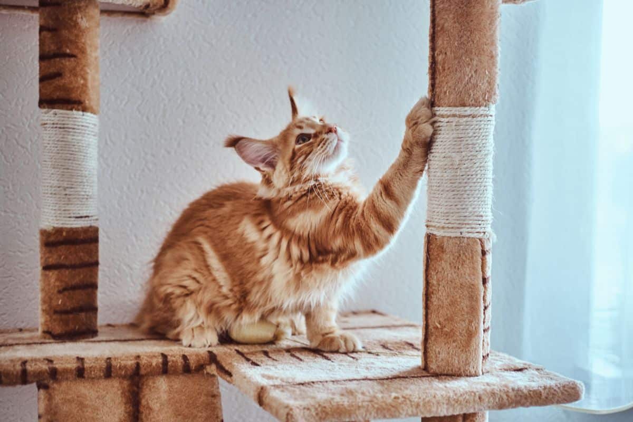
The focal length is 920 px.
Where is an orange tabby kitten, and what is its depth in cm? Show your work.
Location: (282, 237)
Endpoints: (153, 330), (431, 127)
Apparent span = sqrt((431 - 153)^2 + (330 - 127)^2) = 344 px
Real span: about 42.0 cm
Depth = focal length * real span / apparent span = 920 * 42.0 / 344 = 112.3 cm
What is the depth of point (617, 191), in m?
1.200
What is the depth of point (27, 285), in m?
1.252
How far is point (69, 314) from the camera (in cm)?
112.8
